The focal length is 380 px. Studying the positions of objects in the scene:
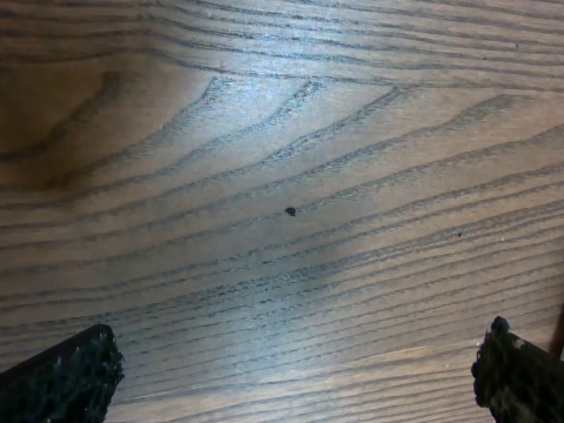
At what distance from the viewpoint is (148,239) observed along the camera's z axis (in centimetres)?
13.4

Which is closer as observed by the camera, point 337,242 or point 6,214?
point 6,214

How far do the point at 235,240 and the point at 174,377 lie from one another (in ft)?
0.204

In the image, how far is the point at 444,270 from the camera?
169mm

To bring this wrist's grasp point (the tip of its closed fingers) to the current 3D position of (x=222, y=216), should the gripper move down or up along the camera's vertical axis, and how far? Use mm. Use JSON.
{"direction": "up", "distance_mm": 32}

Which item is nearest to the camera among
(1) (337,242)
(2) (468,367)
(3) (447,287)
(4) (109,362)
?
(4) (109,362)

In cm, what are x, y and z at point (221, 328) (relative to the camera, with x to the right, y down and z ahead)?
(-2.3, 4.6, 15.1)

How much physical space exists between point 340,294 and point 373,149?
2.42 inches

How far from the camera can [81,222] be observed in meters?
0.127

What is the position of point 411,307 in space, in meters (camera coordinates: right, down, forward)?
(0.060, 0.044, 0.171)

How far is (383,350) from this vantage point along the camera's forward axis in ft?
0.576

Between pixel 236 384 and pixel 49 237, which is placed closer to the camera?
pixel 49 237

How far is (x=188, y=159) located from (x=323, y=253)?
6.3 cm

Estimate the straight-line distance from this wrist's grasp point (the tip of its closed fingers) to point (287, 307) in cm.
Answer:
6.1

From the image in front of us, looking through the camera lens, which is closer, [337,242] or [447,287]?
[337,242]

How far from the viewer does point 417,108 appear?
0.141 m

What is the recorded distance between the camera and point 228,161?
0.131 m

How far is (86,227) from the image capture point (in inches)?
5.03

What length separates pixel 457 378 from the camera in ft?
0.640

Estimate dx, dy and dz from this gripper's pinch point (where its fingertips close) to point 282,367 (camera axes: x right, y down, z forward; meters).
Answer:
(-0.005, 0.033, 0.069)

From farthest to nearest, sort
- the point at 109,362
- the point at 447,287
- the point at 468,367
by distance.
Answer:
the point at 468,367 → the point at 447,287 → the point at 109,362

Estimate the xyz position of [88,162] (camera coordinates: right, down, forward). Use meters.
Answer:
(-0.060, -0.015, 0.122)

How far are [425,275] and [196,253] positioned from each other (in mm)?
100

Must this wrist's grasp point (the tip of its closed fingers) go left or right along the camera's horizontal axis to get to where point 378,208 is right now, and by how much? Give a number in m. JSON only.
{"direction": "right", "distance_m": 0.034}

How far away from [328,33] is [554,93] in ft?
0.343

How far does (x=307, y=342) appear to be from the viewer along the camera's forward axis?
163mm

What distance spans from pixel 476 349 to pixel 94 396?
0.179 meters
